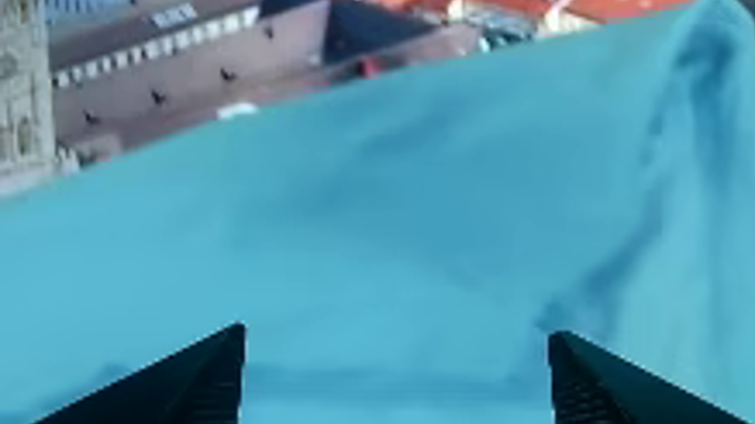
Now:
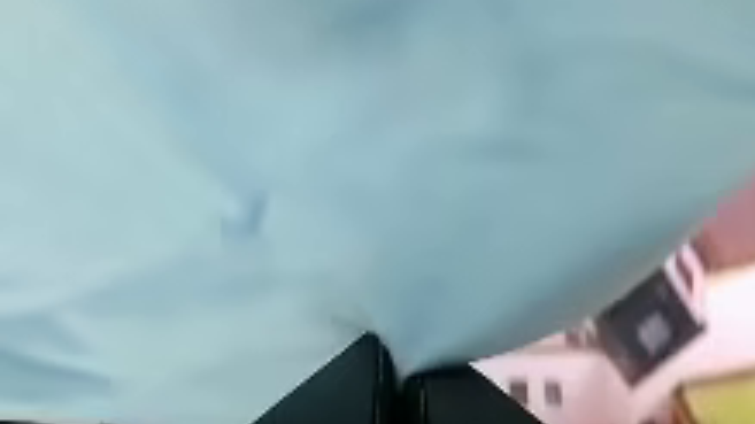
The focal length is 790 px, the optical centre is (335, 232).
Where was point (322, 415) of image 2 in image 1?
on the gripper
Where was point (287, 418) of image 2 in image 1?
on the gripper
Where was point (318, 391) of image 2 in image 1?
on the gripper
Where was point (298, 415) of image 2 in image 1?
on the gripper
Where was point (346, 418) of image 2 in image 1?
on the gripper
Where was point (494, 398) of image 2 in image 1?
on the gripper
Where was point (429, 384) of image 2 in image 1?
on the gripper
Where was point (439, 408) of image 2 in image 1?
on the gripper
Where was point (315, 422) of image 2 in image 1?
on the gripper
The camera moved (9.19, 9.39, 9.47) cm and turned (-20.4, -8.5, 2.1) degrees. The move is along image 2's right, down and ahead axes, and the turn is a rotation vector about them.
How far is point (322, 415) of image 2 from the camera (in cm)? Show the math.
Same point in image 1: it moves with the camera, so can't triangulate
Depth ≈ 11.7 cm
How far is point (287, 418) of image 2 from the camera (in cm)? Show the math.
Same point in image 1: it moves with the camera, so can't triangulate
Depth ≈ 11.7 cm
